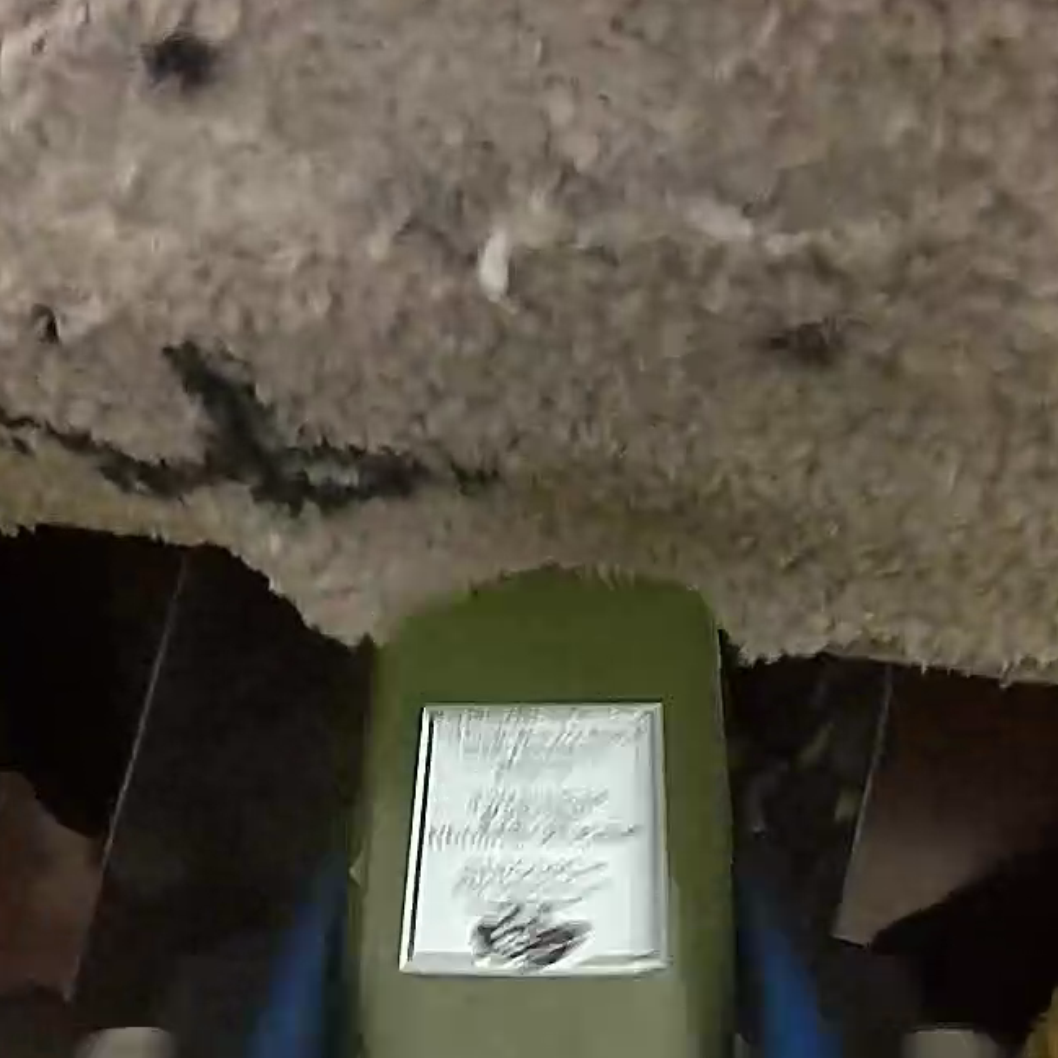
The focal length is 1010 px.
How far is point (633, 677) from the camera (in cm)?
10.9
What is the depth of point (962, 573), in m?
0.128
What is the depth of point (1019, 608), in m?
0.133
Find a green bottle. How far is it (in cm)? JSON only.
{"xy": [543, 956], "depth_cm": 9.3}
